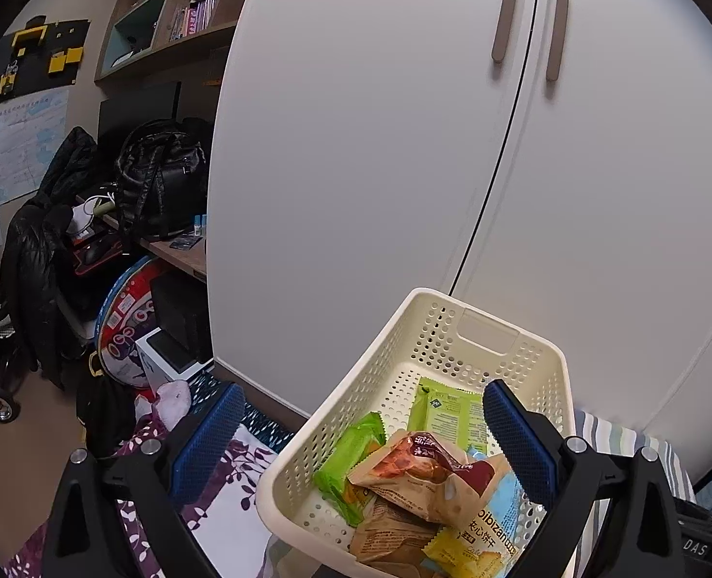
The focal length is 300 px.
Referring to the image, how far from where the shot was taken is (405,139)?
1.032 ft

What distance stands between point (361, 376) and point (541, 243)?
254 mm

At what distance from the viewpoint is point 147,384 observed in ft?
2.562

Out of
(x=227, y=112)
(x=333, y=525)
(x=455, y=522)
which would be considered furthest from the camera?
(x=227, y=112)

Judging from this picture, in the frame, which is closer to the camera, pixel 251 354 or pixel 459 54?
pixel 459 54

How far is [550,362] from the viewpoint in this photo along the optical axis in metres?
0.275

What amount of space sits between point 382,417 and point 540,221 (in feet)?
0.907

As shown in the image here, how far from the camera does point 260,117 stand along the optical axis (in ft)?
1.233

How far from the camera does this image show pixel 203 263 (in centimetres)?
61.0

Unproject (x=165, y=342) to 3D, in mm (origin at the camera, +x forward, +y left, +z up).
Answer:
(702, 533, -144)

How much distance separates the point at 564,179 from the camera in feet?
0.832

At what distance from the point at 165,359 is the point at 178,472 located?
77.4cm

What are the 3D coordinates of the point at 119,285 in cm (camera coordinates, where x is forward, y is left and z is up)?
(64.9, 66.9, 1.6)

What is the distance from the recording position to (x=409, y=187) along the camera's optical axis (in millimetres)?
336

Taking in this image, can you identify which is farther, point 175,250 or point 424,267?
point 175,250

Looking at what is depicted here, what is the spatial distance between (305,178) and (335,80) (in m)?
0.143

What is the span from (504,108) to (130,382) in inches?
44.13

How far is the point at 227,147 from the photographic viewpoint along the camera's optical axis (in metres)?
0.421

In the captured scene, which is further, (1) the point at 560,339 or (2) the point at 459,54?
(1) the point at 560,339

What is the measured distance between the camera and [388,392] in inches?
12.61

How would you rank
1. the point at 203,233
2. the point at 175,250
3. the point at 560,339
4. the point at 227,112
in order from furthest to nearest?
the point at 203,233 → the point at 175,250 → the point at 227,112 → the point at 560,339

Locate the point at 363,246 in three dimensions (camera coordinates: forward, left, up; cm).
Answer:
(39.2, -0.9, 5.7)

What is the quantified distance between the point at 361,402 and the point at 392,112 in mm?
313
